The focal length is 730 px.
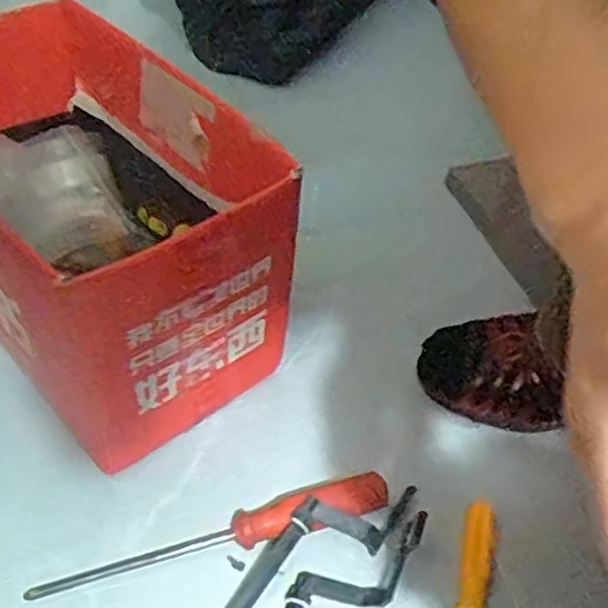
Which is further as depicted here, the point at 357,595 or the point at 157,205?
the point at 157,205

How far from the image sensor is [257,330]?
47.6cm

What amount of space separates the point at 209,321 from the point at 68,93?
0.243m

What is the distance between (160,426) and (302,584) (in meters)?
0.131

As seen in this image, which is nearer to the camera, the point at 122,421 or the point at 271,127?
the point at 122,421

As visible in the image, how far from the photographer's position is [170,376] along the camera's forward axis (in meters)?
0.436

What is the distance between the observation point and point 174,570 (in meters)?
0.430

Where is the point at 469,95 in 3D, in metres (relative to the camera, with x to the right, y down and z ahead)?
(0.228, -0.287, 1.037)

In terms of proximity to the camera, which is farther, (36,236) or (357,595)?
(36,236)

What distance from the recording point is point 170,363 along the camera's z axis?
427 mm

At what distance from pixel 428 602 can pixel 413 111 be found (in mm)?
728

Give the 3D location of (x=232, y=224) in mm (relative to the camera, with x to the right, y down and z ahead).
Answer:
(-38, -41, 387)

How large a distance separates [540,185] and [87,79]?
0.412 m

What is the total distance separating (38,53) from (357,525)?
1.271 feet

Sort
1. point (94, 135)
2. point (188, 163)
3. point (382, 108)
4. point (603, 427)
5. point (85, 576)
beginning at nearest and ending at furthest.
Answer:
point (603, 427) < point (85, 576) < point (188, 163) < point (94, 135) < point (382, 108)

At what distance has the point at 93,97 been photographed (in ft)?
1.806

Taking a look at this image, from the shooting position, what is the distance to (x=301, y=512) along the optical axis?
0.430 metres

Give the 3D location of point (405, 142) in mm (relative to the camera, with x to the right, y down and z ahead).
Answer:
(140, -223, 1038)

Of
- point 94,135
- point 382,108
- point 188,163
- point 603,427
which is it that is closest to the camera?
point 603,427

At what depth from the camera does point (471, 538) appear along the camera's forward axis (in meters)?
0.448

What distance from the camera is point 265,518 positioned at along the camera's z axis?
43.4 cm

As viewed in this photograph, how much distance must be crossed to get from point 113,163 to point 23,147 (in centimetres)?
6.6

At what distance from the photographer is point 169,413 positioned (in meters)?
0.460
